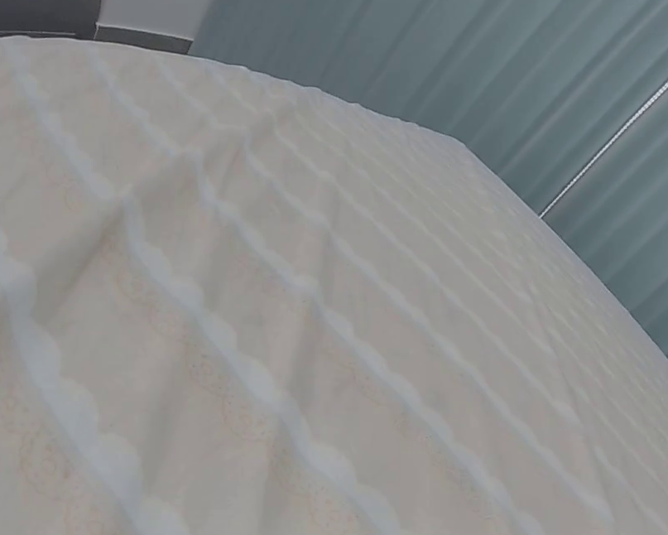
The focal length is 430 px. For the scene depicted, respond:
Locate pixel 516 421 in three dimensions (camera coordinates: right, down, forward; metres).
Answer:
(0.131, 0.107, 0.277)

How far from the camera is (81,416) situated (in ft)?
0.474

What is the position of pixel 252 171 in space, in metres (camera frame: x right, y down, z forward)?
(-0.066, -0.078, 0.363)

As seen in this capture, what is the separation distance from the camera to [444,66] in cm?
138.6

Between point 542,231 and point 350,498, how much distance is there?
2.986ft

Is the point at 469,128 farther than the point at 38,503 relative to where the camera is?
Yes

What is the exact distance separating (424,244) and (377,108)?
1231mm

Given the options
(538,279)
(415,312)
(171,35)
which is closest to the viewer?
(415,312)

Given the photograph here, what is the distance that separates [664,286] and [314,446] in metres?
1.351

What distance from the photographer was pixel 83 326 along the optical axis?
175 mm

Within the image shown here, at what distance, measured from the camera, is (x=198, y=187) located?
30.2 cm

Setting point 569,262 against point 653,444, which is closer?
point 653,444

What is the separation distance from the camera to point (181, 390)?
17.4 cm

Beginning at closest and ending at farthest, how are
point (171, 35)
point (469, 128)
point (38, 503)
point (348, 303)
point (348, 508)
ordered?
point (38, 503) < point (348, 508) < point (348, 303) < point (469, 128) < point (171, 35)

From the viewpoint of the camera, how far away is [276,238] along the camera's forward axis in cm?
30.0

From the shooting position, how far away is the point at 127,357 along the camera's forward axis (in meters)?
0.174

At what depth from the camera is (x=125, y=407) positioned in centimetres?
15.6

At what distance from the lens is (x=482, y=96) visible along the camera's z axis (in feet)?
4.358

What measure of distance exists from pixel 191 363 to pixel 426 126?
1.407m

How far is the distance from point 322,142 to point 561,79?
105.2 cm

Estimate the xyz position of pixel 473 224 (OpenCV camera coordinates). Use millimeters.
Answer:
(192, -67, 601)

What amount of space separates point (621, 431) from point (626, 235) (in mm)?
996

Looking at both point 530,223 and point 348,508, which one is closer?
point 348,508
